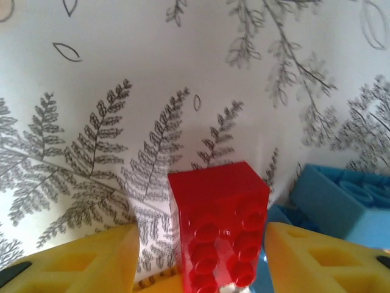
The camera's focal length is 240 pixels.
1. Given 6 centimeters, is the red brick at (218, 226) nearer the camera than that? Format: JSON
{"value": false}
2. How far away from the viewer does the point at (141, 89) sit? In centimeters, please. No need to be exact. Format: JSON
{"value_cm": 7}
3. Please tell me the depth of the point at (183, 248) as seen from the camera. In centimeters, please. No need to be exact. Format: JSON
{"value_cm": 8}
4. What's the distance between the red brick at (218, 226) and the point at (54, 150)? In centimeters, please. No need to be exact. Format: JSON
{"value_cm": 6}
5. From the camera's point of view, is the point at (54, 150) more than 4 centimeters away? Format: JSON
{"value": true}
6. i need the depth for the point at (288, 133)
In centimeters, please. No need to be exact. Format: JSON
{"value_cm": 10}
